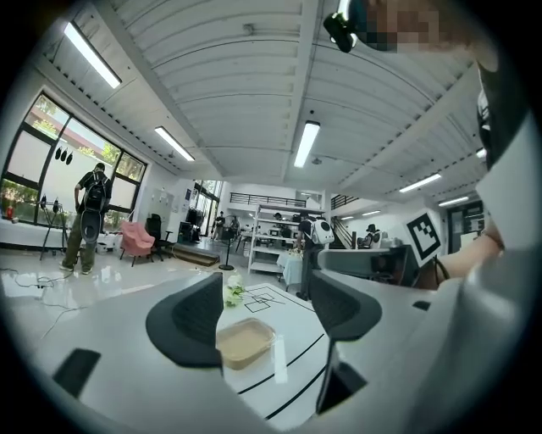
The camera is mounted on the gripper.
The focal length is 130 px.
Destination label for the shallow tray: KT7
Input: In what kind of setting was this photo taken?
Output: The photo was taken in a large, bright indoor room that resembles a workshop or laboratory.
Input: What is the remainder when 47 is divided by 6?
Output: The remainder is 5.
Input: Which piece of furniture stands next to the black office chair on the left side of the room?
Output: A pink chair stands next to the black office chair.
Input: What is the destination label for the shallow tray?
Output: The destination label for the shallow tray is KT7.
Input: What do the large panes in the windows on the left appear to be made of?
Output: The window panes appear to be made of glass.
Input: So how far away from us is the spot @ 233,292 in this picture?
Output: Approximately 1.5 ft.
